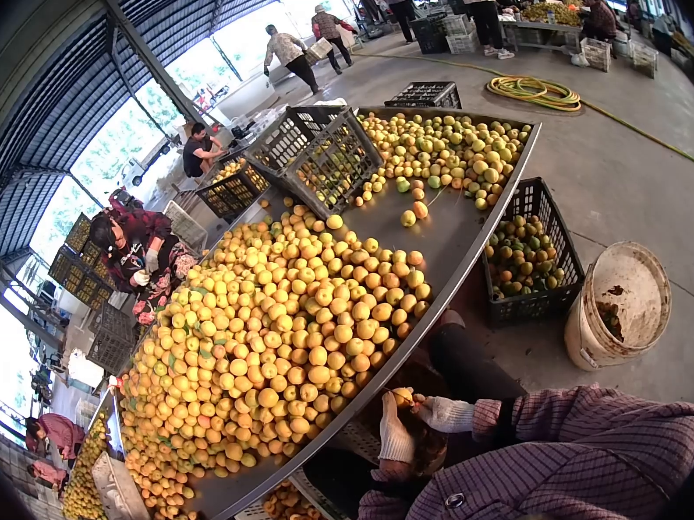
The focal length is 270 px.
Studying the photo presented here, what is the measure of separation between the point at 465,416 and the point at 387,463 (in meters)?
0.166

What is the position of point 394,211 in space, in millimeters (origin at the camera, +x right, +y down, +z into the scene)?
(159, -164, 890)

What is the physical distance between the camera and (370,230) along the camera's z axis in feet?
2.894

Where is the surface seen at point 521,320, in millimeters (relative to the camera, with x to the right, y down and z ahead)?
(621, 225, 799)

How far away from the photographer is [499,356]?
79.4 cm

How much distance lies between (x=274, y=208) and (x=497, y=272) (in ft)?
3.343

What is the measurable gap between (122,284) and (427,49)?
3.655 m

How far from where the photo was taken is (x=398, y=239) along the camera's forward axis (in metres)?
0.806

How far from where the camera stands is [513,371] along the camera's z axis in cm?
73.4

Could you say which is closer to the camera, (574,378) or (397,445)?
(397,445)

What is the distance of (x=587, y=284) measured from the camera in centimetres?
48.1

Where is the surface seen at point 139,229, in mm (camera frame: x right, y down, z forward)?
(-1161, -157, 1172)

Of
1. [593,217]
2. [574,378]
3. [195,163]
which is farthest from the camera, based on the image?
[195,163]

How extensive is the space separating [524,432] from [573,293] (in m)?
0.581

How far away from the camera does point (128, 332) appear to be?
1.421 m

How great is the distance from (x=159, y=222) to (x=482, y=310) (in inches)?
66.76

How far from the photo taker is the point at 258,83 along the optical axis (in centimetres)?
372.3

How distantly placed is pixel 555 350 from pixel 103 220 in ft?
6.952

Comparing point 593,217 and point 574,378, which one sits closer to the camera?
point 574,378

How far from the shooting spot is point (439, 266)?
26.69 inches

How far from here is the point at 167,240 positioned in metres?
1.331

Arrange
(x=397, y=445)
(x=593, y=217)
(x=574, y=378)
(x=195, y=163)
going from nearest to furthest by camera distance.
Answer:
1. (x=397, y=445)
2. (x=574, y=378)
3. (x=593, y=217)
4. (x=195, y=163)
